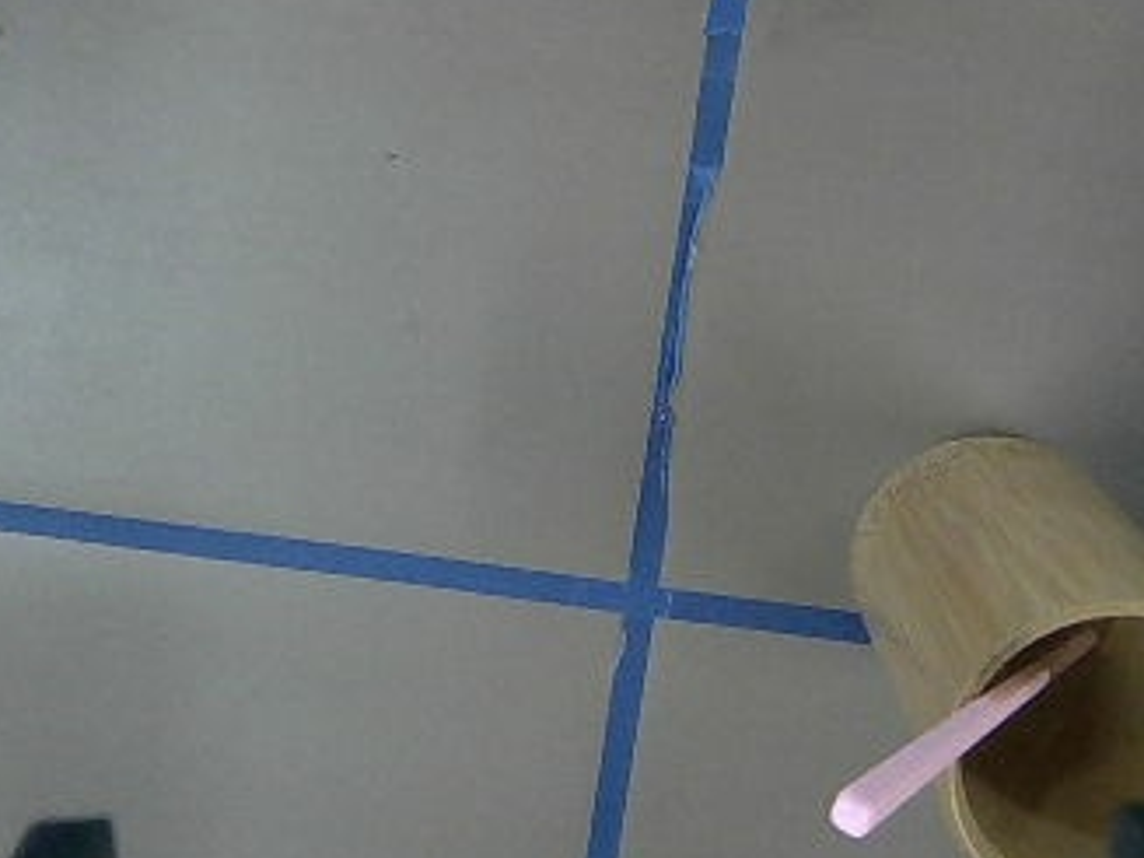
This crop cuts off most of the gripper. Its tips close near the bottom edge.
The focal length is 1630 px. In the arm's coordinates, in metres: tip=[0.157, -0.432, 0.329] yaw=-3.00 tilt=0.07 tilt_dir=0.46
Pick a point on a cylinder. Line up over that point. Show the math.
Cylinder: pixel (991, 548)
Where the gripper would land: (595, 304)
Gap right in the image ≈ 0.099 m
Gap up in the image ≈ -0.051 m
Image right, in the arm's axes = (cos(yaw), sin(yaw)) = (cos(-3.00), sin(-3.00)) = (-0.990, -0.141)
Image up, in the arm's axes = (-sin(yaw), cos(yaw)) = (0.141, -0.990)
Move = gap right * image right + gap up * image up = 0.099 * (-0.990, -0.141) + (-0.051) * (0.141, -0.990) = (-0.105, 0.037) m
Target = tip + move = (0.157, -0.432) + (-0.105, 0.037) = (0.052, -0.395) m
Distance to move = sqrt((-0.105)^2 + 0.037^2) = 0.111 m
Lined up before the move (within 0.02 m)? 0.111 >= 0.02, so no
